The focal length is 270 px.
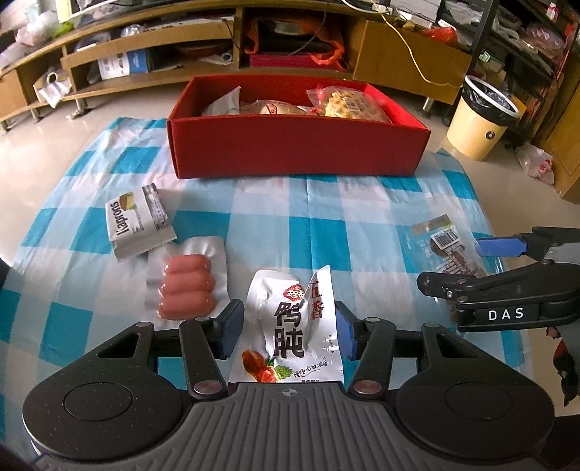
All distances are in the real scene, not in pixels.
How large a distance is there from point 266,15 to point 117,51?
0.527 metres

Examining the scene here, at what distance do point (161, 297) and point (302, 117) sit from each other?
198mm

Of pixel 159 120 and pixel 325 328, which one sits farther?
pixel 159 120

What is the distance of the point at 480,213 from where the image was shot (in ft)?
0.969

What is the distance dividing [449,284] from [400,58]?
890mm

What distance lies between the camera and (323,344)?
0.130 m

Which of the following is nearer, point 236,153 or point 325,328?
point 325,328

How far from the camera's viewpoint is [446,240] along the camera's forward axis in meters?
0.219

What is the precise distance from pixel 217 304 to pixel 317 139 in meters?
0.181

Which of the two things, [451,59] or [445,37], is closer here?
[445,37]

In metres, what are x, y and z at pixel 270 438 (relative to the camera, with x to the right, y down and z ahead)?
(-0.004, 0.038, 0.044)

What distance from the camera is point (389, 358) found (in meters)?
0.073

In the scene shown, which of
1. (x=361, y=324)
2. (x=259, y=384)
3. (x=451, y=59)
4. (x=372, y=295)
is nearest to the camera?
(x=259, y=384)

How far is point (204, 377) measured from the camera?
0.064 metres

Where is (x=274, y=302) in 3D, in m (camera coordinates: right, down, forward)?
(-0.008, 0.030, 0.142)

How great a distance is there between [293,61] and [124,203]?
2.668 feet

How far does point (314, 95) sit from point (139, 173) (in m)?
0.243

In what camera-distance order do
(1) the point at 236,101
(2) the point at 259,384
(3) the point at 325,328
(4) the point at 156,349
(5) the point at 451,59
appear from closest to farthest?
(2) the point at 259,384 → (4) the point at 156,349 → (3) the point at 325,328 → (1) the point at 236,101 → (5) the point at 451,59

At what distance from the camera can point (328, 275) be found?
0.149 metres

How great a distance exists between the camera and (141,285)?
200mm

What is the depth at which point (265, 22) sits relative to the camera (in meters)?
0.689

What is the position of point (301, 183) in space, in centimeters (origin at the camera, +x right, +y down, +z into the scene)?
(1.2, -6.6, 28.6)

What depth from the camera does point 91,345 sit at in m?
0.164
